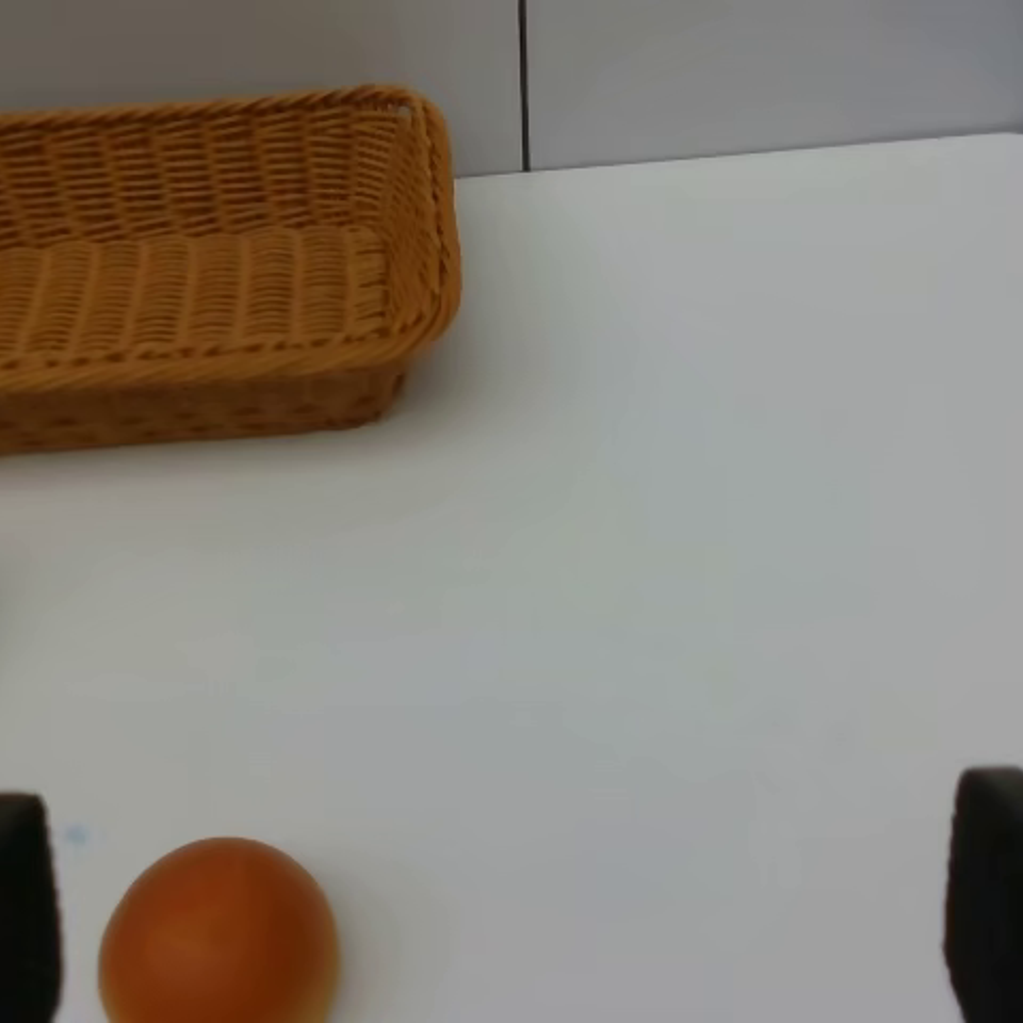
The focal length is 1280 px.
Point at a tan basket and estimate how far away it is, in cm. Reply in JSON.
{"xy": [120, 393], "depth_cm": 49.6}
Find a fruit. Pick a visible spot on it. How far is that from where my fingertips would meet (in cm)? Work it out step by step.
Where the fingertips would meet: pixel (510, 849), depth ≈ 12.0 cm
Fruit: pixel (220, 934), depth ≈ 33.8 cm
Ahead = object depth - fingertip depth = 33.8 - 12.0 = 21.8 cm
Right of the fingertips ≈ -6.7 cm
Down from the fingertips ≈ 7.8 cm
Straight-line distance = √(ahead² + right² + down²) = √(21.8² + (-6.7)² + 7.8²) = 24.1 cm
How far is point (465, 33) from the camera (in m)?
0.62
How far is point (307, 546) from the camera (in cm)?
50.2
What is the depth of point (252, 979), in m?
0.34
